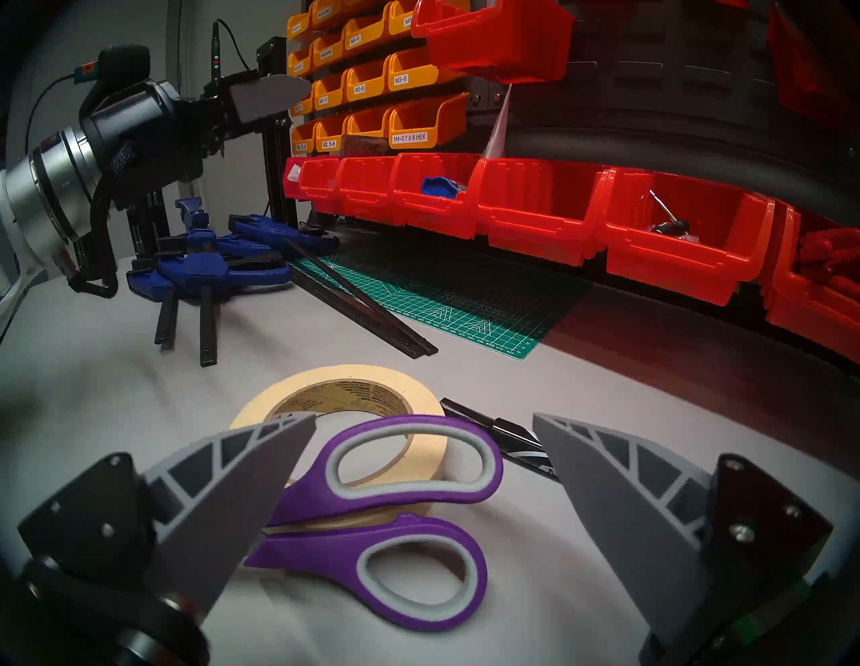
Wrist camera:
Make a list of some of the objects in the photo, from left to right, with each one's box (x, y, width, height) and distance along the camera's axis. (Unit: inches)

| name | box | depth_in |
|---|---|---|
| masking tape roll | [230, 365, 217, 167] | 7.9 |
| purple scissors | [244, 415, 259, 216] | 4.2 |
| yellow plastic bin | [287, 48, 26, 29] | 21.0 |
| yellow plastic bin | [291, 120, 29, 36] | 24.2 |
| red plastic bin | [299, 156, 44, 59] | 17.9 |
| yellow plastic bin | [311, 33, 32, 36] | 18.6 |
| yellow plastic bin | [312, 72, 35, 39] | 21.3 |
| yellow plastic bin | [314, 114, 34, 39] | 22.3 |
| green cutting mat | [323, 246, 267, 114] | 14.6 |
| red plastic bin | [335, 156, 62, 68] | 16.0 |
| yellow plastic bin | [344, 105, 50, 33] | 20.4 |
| yellow plastic bin | [345, 55, 47, 47] | 17.2 |
| yellow plastic bin | [387, 47, 78, 45] | 16.5 |
| yellow plastic bin | [389, 93, 80, 57] | 18.4 |
| red plastic bin | [391, 153, 89, 86] | 11.5 |
| red plastic bin | [412, 0, 162, 84] | 9.6 |
| blue plastic part | [422, 177, 45, 22] | 12.9 |
| red plastic bin | [472, 159, 132, 107] | 13.2 |
| red plastic bin | [595, 169, 180, 136] | 9.2 |

